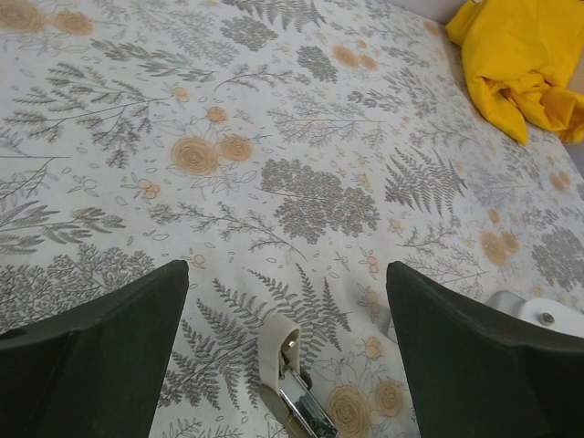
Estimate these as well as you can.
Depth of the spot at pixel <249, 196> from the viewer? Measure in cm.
30.9
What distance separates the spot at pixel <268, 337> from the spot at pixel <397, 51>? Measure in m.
0.518
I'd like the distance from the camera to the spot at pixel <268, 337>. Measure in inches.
7.8
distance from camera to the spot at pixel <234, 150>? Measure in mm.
324
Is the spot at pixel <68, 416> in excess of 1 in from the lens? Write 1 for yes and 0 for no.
1
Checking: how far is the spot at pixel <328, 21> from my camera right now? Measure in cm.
50.2
